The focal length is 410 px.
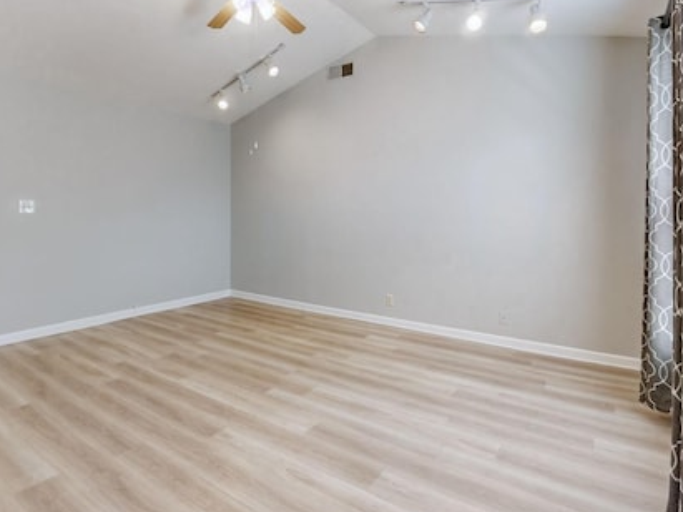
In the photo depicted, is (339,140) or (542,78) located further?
(339,140)

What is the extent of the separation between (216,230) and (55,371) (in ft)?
9.27

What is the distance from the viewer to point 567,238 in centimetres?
338

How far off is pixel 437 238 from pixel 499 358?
1231 mm

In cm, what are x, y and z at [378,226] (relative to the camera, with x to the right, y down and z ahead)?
(40, -32, 437)

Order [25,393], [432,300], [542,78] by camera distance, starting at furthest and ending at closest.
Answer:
[432,300] > [542,78] > [25,393]

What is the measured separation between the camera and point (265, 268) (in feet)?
17.6

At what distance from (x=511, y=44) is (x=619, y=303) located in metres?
2.33

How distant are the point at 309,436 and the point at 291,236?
10.2 feet

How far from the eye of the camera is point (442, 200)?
3.93 metres

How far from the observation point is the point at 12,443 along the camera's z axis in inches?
84.6

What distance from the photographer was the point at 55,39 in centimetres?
333

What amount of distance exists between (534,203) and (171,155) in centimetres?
409

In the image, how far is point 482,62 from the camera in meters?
3.61

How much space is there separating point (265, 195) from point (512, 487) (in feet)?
14.1

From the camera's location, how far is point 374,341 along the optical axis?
3.85 m

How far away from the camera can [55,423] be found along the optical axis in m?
2.36

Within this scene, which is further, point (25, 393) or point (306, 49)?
point (306, 49)

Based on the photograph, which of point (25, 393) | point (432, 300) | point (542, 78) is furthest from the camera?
point (432, 300)

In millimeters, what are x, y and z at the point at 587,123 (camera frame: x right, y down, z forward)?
(1966, -1059, 3231)

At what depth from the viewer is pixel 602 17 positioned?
2.85 metres

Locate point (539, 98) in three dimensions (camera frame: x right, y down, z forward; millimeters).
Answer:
(1668, -1327, 3400)

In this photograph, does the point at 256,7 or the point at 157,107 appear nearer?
the point at 256,7
